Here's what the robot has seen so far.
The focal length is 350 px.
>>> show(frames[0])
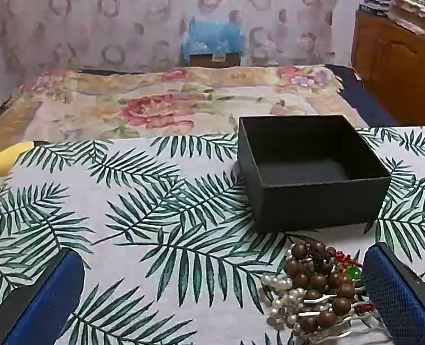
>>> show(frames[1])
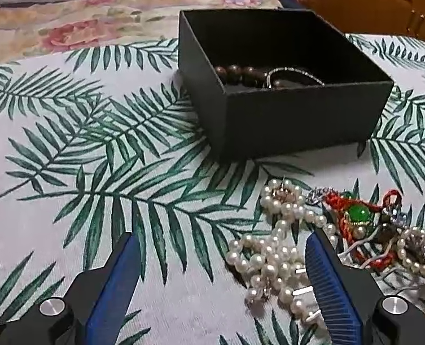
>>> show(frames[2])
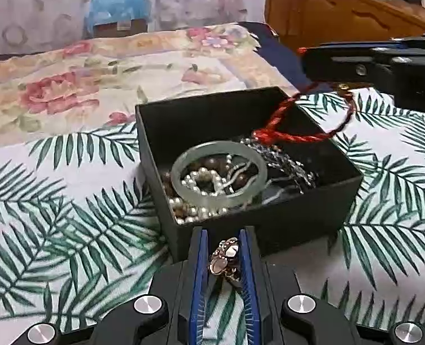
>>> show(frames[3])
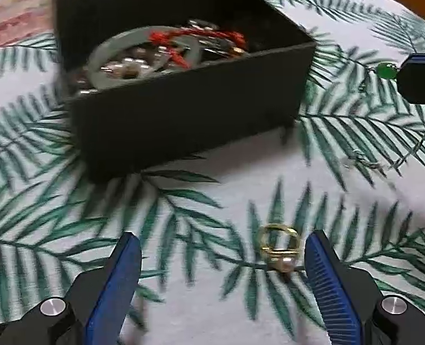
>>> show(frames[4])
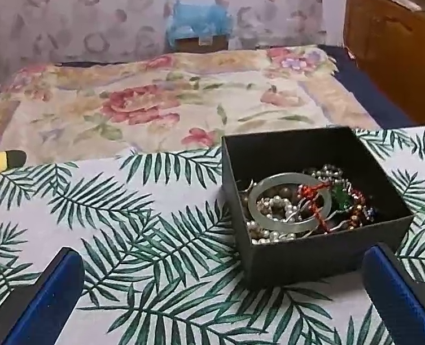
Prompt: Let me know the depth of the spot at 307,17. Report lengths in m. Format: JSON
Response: {"result_m": 1.98}

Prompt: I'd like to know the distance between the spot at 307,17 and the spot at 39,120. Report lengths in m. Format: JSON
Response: {"result_m": 1.72}

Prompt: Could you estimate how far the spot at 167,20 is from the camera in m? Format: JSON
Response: {"result_m": 1.93}

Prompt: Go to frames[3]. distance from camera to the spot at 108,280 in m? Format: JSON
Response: {"result_m": 0.09}

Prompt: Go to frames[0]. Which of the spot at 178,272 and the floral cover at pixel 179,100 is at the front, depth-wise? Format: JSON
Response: {"result": "spot at 178,272"}

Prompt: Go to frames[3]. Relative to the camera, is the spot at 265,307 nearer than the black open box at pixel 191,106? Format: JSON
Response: {"result": true}

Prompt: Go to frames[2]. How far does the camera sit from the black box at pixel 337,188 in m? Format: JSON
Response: {"result_m": 0.21}

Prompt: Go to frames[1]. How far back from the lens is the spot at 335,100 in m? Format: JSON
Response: {"result_m": 0.21}

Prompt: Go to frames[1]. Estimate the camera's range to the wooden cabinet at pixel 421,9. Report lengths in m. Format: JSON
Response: {"result_m": 1.15}

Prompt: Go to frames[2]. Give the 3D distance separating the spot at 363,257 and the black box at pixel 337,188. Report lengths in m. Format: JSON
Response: {"result_m": 0.07}

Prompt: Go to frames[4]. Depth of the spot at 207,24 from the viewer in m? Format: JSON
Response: {"result_m": 1.91}

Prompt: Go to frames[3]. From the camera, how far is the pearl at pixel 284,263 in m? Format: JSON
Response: {"result_m": 0.14}

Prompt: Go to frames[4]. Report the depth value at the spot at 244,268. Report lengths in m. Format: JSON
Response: {"result_m": 0.25}

